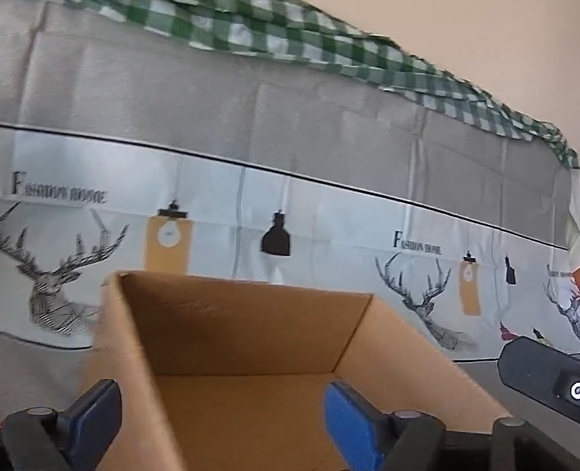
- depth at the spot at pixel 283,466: 358 millimetres
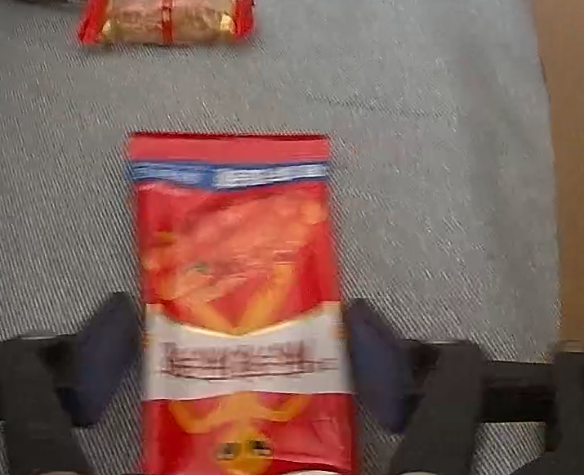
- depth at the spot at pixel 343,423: 124 millimetres
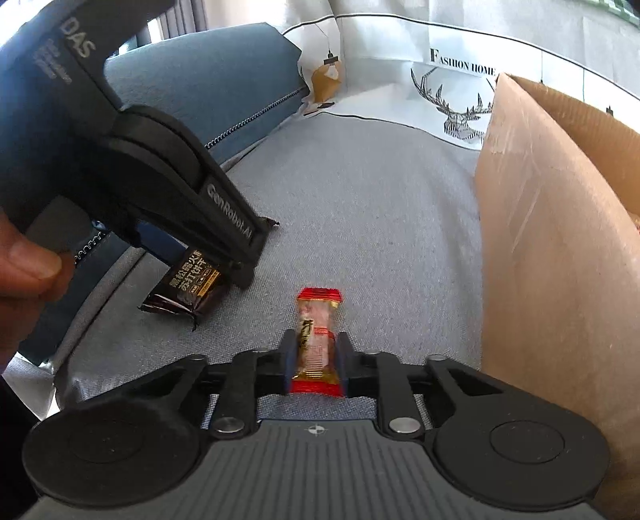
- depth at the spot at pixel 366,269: 214 millimetres
